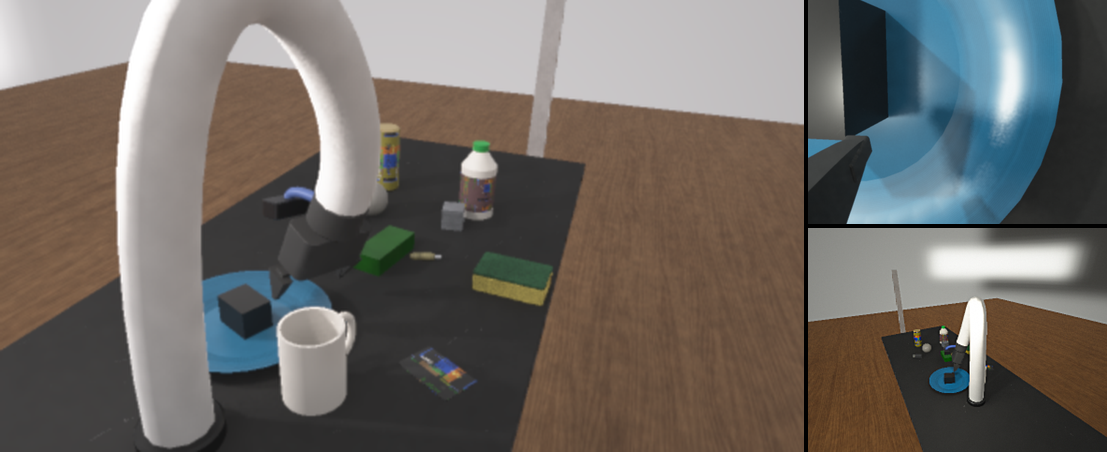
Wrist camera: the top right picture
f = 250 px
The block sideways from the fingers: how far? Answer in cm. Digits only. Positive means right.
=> -6.8
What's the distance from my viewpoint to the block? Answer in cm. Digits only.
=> 9.8
